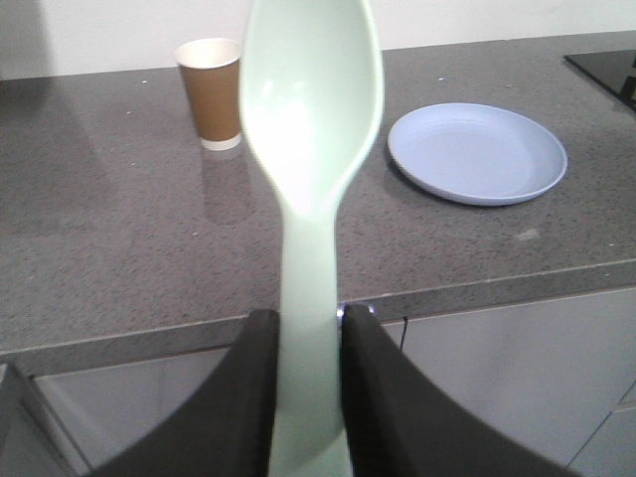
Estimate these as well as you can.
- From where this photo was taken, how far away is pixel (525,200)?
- 576 millimeters
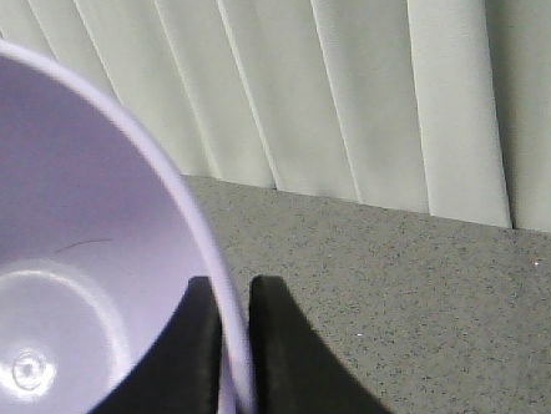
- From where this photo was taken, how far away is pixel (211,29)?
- 780 millimeters
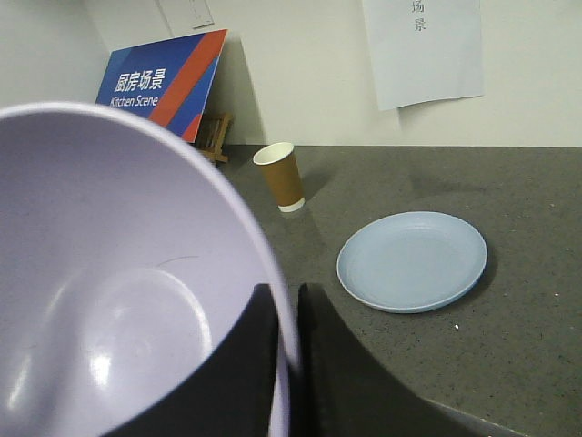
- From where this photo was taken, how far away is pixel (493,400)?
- 496 millimeters
